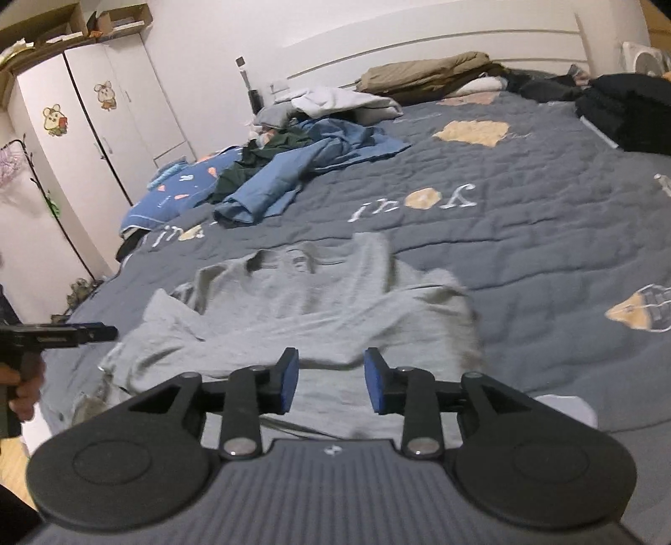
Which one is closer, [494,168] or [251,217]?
[494,168]

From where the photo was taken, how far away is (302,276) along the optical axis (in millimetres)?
369

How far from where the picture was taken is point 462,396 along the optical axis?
0.266 feet

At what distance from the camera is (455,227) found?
37.9cm

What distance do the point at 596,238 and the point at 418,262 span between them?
226mm

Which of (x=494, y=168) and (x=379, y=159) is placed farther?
(x=379, y=159)

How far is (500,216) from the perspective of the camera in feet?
1.19

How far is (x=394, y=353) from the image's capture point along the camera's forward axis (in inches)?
8.61

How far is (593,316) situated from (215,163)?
133.2cm

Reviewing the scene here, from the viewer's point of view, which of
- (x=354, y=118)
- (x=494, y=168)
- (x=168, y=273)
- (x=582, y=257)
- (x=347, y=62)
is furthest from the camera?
(x=347, y=62)

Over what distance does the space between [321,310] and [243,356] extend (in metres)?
0.09

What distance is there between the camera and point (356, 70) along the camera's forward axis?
142.6 cm

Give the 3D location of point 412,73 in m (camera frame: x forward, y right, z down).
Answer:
(1.091, 0.343, -0.893)

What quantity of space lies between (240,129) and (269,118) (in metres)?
1.23

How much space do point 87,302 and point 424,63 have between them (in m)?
1.53

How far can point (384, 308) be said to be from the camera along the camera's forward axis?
254 millimetres

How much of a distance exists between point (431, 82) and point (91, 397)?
1.48 metres

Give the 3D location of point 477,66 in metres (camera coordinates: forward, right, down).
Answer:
(1.024, 0.640, -0.951)

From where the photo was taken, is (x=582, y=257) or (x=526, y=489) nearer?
(x=526, y=489)

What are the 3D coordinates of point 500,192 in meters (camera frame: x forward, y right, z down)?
(0.405, 0.252, -0.133)

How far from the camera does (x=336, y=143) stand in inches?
28.50

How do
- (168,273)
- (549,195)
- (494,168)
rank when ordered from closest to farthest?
(549,195), (494,168), (168,273)

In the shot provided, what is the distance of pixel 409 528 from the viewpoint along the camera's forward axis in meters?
0.04
